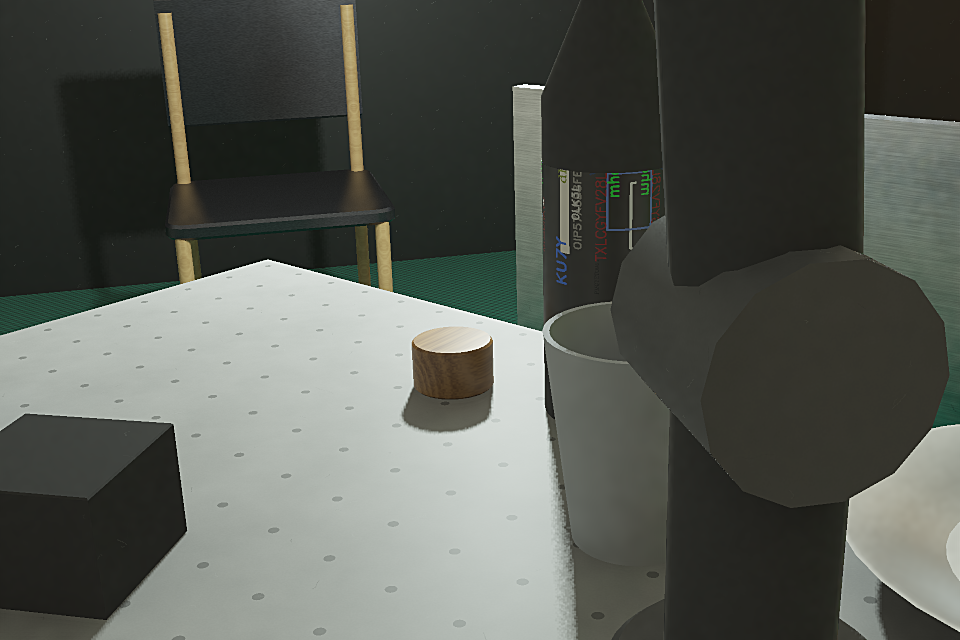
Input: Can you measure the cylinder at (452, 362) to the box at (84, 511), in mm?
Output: Around 272 millimeters
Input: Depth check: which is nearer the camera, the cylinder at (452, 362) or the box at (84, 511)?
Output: The box
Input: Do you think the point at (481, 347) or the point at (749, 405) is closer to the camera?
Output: The point at (749, 405)
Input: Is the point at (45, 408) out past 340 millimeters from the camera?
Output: Yes
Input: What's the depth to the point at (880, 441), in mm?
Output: Around 327 millimeters
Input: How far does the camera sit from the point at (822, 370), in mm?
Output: Around 315 millimeters
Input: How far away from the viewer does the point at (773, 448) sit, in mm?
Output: Around 320 millimeters
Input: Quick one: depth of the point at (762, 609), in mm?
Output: Around 354 millimeters
